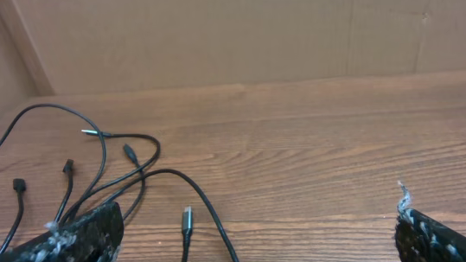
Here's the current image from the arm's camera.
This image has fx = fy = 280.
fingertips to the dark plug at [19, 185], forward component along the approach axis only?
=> 219 mm from the fingertips.
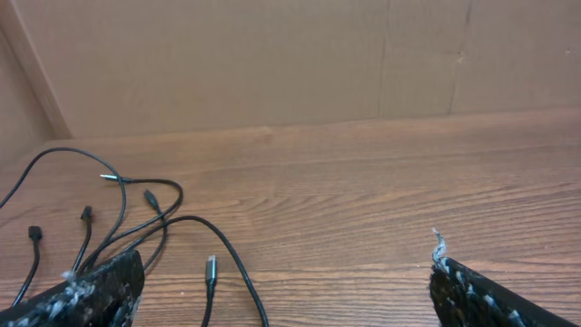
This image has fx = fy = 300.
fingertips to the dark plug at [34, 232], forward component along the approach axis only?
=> 224 mm from the fingertips.
